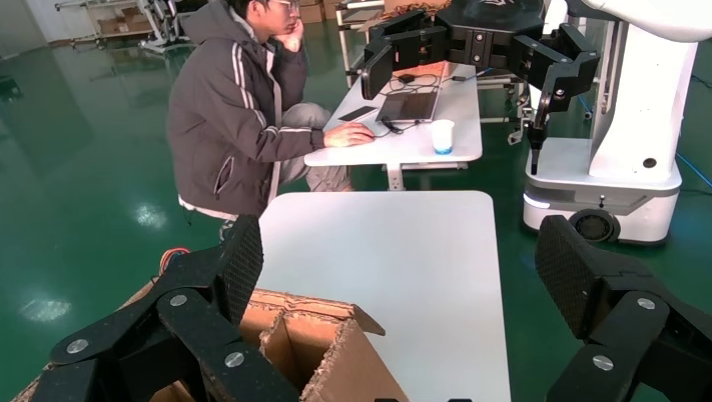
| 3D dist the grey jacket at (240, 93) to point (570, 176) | 1.26m |
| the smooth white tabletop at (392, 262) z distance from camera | 0.90m |
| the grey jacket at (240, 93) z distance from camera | 1.44m |
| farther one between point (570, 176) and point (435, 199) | point (570, 176) |
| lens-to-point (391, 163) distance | 1.37m |
